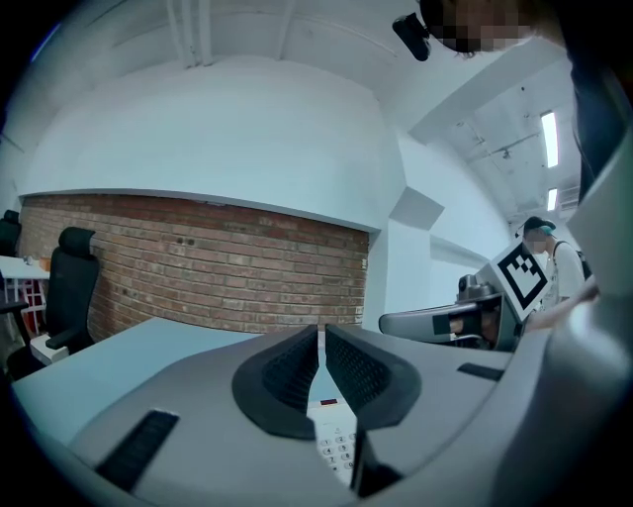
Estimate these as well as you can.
Q1. So how much further back is the point at [332, 233] than the point at [206, 347], then in centimeters? Return JSON.
A1. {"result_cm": 44.6}

Q2. Check if the point at [226, 340] is closer to camera than the point at [290, 248]. Return JSON.
A2. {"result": true}

Q3. Along the camera's viewing axis, how much farther is the point at [394, 232] than the point at [235, 294] in centimeters? Return JSON.
A3. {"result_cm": 12.4}

Q4. How far from the point at [332, 233] is the point at [290, 248] in centimeters? Return JSON.
A4. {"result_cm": 28.0}

Q5. Find the distance between the point at [309, 149] and the camera. Report lengths in centimeters. Return JSON.
A5. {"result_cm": 78.2}

Q6. distance the point at [206, 347] and the point at [394, 232]
Report lengths in centimeters. Return JSON.
A6. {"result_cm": 111.3}

